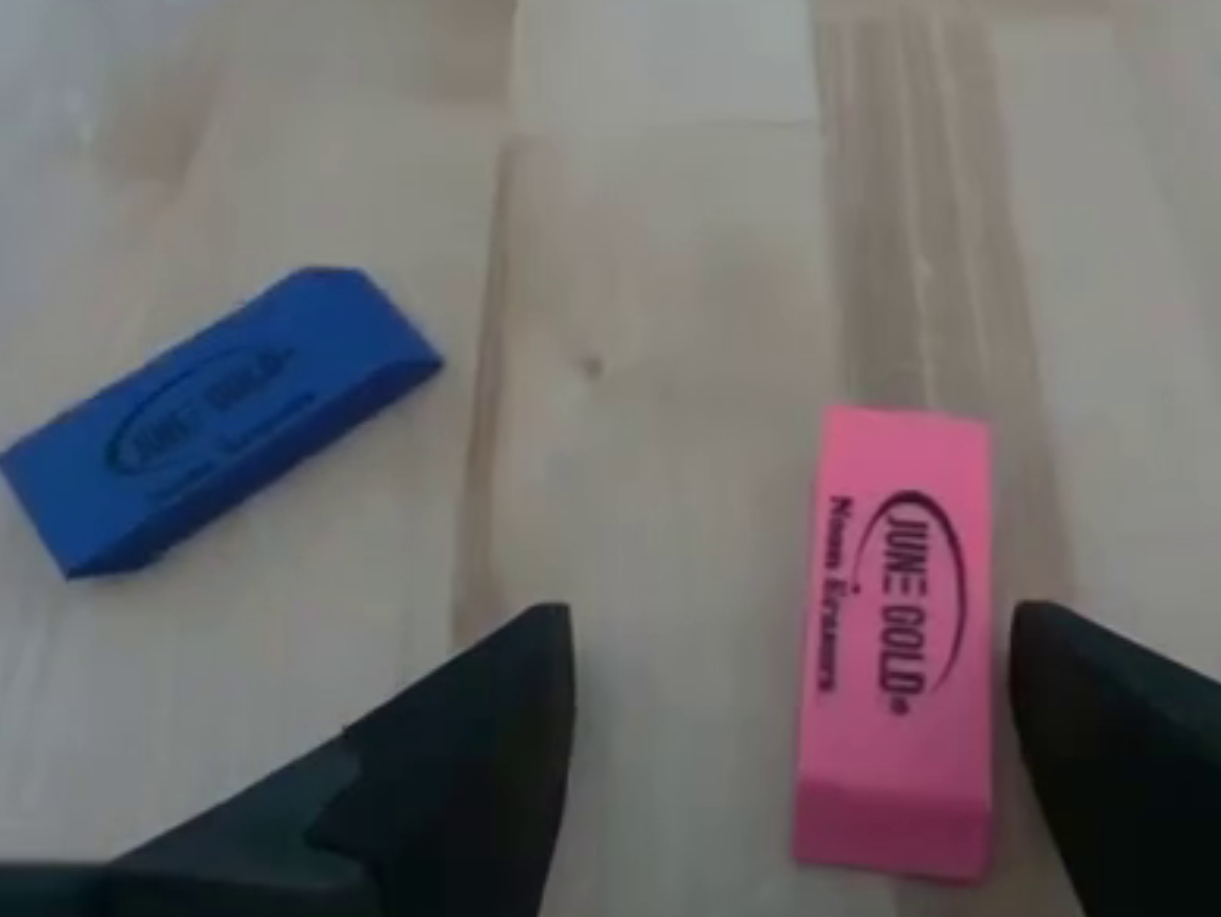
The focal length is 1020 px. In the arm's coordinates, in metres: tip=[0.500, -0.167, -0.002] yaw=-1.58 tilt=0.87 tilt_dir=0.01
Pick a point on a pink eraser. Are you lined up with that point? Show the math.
Pink eraser: at (896, 642)
Where the gripper would land, going straight down: (798, 654)
Error right in the picture: about 0.010 m
Error up in the picture: about -0.002 m
Picture right, in the arm's axes = (cos(yaw), sin(yaw)) = (cos(-1.58), sin(-1.58)) = (-0.009, -1.000)
Picture up, in the arm's axes = (-sin(yaw), cos(yaw)) = (1.000, -0.009)
Move = error right * picture right + error up * picture up = 0.010 * (-0.009, -1.000) + (-0.002) * (1.000, -0.009) = (-0.002, -0.010) m
Goal = tip + move = (0.500, -0.167) + (-0.002, -0.010) = (0.498, -0.177) m
Length of the move = sqrt((-0.002)^2 + (-0.010)^2) = 0.010 m
Lined up (within 0.02 m)? 0.010 < 0.02, so yes
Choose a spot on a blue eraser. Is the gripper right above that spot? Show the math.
Blue eraser: at (221, 466)
Where the gripper would land, going straight down: (798, 654)
Error right in the picture: about -0.066 m
Error up in the picture: about 0.021 m
Picture right, in the arm's axes = (cos(yaw), sin(yaw)) = (cos(-1.58), sin(-1.58)) = (-0.009, -1.000)
Picture up, in the arm's axes = (-sin(yaw), cos(yaw)) = (1.000, -0.009)
Move = error right * picture right + error up * picture up = -0.066 * (-0.009, -1.000) + 0.021 * (1.000, -0.009) = (0.022, 0.066) m
Goal = tip + move = (0.500, -0.167) + (0.022, 0.066) = (0.522, -0.101) m
Length of the move = sqrt(0.022^2 + 0.066^2) = 0.070 m
Lined up (within 0.02 m)? 0.070 >= 0.02, so no
